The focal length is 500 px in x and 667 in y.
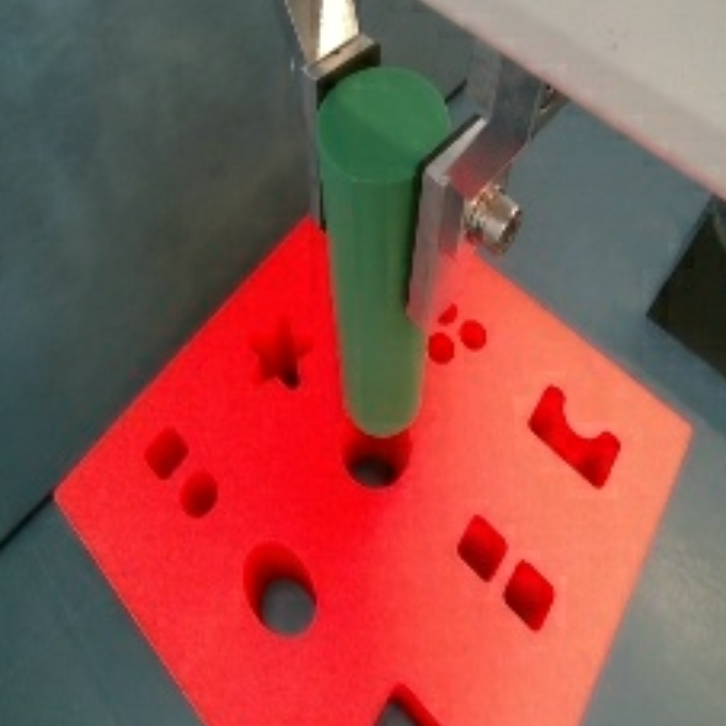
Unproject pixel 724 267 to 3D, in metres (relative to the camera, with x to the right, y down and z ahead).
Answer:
(0.214, -0.043, 0.297)

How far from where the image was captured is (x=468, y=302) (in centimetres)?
28.9

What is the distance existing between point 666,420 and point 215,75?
1.005 ft

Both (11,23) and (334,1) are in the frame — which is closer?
(334,1)

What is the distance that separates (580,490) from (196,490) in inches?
7.44

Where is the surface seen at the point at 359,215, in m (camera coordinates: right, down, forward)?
(-0.001, -0.026, 0.117)

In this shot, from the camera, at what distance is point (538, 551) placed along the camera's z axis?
0.233 metres

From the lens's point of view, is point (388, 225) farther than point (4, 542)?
No

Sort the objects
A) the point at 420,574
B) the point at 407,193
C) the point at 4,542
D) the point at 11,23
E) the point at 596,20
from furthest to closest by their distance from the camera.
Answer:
the point at 4,542, the point at 11,23, the point at 420,574, the point at 407,193, the point at 596,20

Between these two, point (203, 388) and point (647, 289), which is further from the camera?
point (647, 289)

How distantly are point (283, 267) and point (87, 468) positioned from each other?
13.2 centimetres

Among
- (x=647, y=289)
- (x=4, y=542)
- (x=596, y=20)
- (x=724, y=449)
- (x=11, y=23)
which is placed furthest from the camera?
(x=647, y=289)

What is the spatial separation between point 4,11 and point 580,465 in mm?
355

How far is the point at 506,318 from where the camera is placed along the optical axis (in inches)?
11.24

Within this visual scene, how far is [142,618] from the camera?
218 mm

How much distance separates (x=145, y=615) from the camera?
0.716ft

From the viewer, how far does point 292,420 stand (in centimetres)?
25.8

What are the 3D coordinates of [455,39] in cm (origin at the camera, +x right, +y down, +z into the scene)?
(8.0, -21.1, 43.0)

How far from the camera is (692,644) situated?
0.266 meters

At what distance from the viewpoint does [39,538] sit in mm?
278

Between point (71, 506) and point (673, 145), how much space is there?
260 millimetres

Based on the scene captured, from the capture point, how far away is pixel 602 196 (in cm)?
39.7

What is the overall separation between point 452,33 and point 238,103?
0.206 metres
